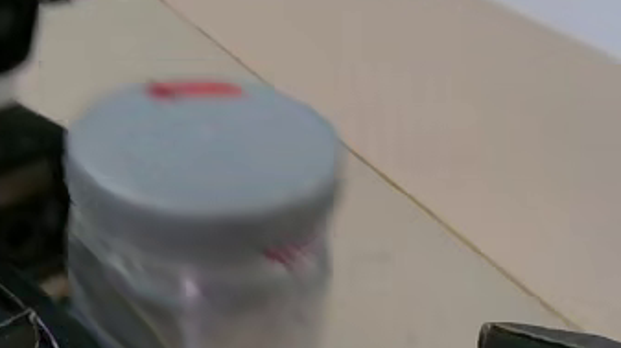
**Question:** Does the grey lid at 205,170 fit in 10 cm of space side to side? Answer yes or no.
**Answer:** Yes.

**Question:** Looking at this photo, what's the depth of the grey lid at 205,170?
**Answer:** 4.8 in from the camera.

